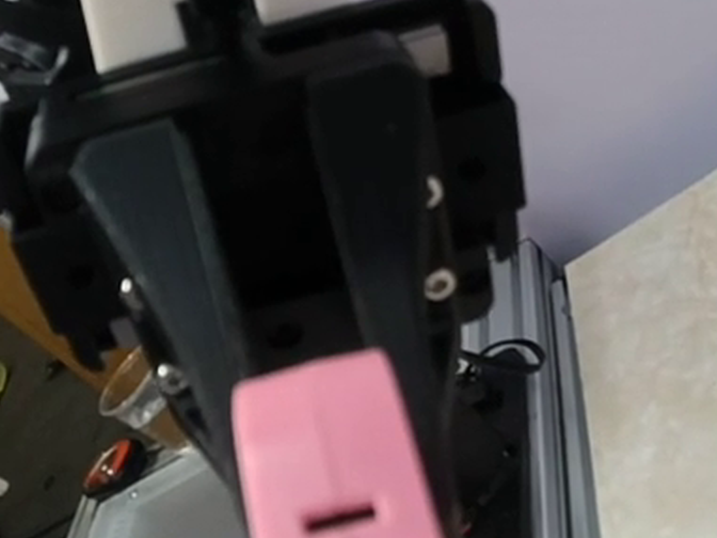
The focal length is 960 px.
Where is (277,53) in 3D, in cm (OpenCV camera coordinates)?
(-1.5, -4.1, 18.0)

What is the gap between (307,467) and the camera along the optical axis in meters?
0.09

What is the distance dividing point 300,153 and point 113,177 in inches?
1.42

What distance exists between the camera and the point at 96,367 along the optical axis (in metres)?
0.21

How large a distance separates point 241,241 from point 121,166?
1.36 inches

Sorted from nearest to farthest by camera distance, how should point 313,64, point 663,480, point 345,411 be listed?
1. point 345,411
2. point 313,64
3. point 663,480

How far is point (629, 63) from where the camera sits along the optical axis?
2.108 feet

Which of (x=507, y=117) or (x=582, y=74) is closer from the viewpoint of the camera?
(x=507, y=117)

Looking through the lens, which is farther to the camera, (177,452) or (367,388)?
(177,452)

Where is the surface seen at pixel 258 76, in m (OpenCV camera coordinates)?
(-0.017, -0.034, 0.166)

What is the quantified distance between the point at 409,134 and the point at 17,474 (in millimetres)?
4156

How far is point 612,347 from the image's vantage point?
59.3cm

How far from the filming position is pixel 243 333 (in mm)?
138

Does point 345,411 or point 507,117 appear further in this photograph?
point 507,117

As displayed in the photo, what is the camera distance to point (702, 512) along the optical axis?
461 mm

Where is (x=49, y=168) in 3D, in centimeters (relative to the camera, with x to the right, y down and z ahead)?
(-5.4, -1.7, 16.3)

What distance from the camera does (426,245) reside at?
14.9cm

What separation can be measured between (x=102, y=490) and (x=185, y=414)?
866 millimetres

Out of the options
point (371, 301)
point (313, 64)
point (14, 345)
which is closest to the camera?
point (371, 301)

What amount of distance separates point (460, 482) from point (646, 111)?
0.29 metres

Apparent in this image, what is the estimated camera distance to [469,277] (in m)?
0.20

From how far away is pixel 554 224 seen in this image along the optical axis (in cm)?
73.3

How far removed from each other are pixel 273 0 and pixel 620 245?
20.33 inches
